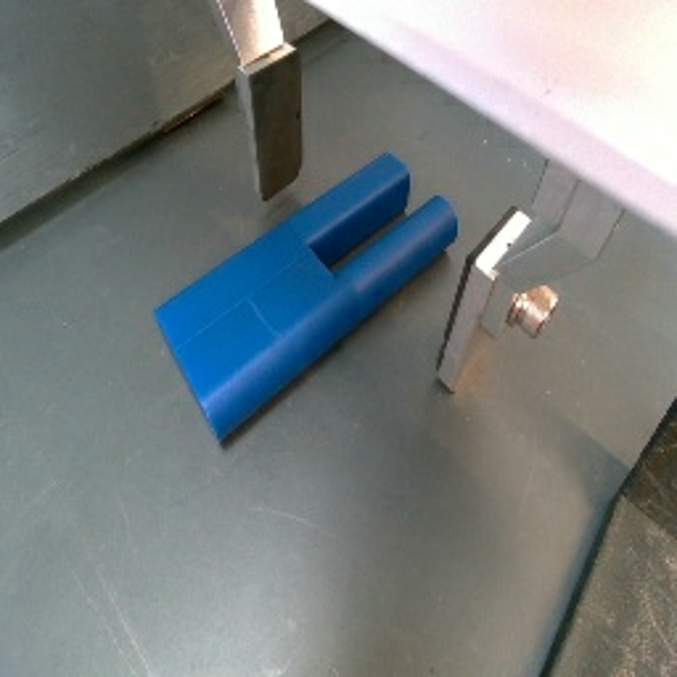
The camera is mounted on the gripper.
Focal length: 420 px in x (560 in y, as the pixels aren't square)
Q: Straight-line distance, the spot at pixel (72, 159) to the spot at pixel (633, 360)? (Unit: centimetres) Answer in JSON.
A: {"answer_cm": 21.9}
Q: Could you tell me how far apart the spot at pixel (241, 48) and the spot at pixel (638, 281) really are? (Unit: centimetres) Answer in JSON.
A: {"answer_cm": 15.2}
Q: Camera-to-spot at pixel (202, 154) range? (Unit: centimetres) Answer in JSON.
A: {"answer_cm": 19.3}
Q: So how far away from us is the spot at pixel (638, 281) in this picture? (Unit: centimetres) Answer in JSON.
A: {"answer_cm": 14.9}
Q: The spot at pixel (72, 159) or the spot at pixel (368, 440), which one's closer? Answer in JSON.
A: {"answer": "spot at pixel (368, 440)"}
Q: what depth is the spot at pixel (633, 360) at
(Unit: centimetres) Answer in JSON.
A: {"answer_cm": 13.2}
